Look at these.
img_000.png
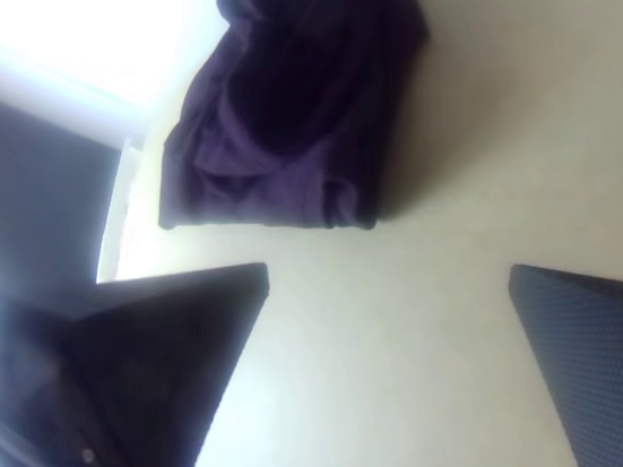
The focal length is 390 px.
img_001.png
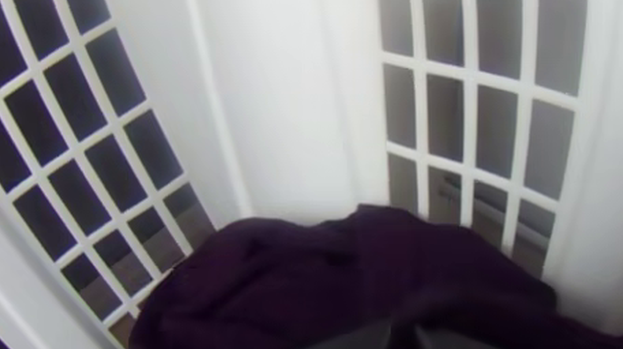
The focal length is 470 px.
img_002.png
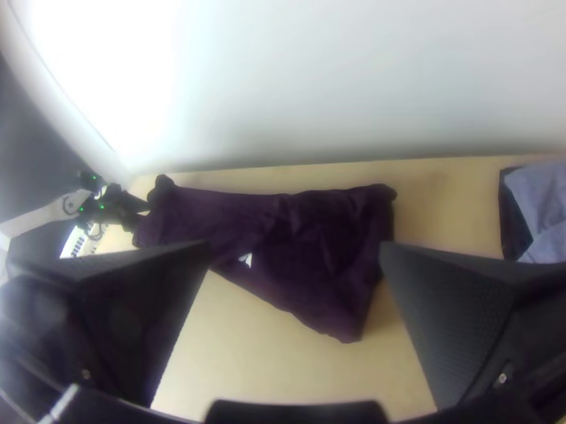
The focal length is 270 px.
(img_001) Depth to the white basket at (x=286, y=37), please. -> 7.7 inches
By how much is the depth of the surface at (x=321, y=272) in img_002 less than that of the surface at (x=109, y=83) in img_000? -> 23.8 inches
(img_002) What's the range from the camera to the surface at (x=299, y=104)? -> 21.3 inches
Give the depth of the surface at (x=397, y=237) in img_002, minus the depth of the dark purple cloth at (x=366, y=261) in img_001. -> 7.4 inches
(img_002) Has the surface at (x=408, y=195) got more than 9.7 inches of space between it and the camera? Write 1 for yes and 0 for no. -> 1
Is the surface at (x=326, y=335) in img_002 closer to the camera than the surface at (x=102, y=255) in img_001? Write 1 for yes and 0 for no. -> 0
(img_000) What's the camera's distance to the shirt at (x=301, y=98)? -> 8.7 inches
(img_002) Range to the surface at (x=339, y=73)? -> 17.6 inches
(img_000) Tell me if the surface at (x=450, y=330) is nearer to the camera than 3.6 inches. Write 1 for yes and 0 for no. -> 0
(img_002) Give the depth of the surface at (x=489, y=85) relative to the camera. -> 13.5 inches
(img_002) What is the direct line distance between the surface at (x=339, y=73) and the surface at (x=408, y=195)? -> 10.2 inches
